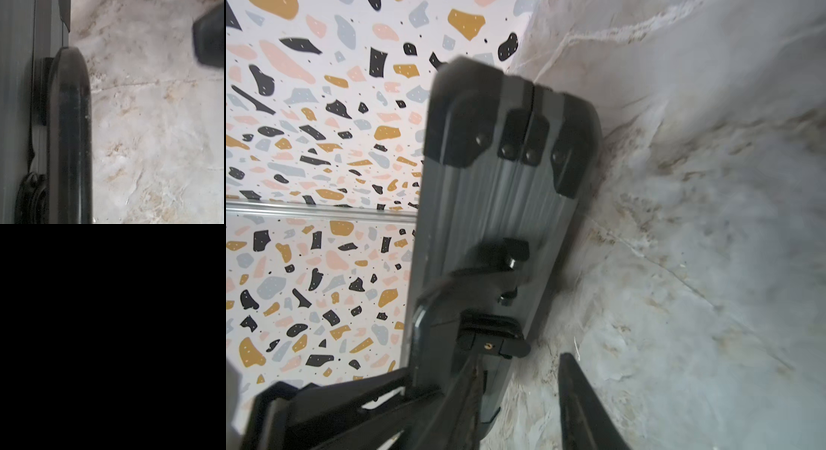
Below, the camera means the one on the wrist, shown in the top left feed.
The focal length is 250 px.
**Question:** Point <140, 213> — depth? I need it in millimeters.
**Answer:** 205mm

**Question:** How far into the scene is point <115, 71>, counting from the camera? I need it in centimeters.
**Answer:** 23.1cm

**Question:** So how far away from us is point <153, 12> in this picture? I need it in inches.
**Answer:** 9.6in

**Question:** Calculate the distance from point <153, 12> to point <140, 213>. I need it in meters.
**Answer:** 0.168m

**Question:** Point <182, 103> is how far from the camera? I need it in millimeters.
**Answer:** 226mm

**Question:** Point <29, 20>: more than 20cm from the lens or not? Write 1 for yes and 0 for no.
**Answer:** 0

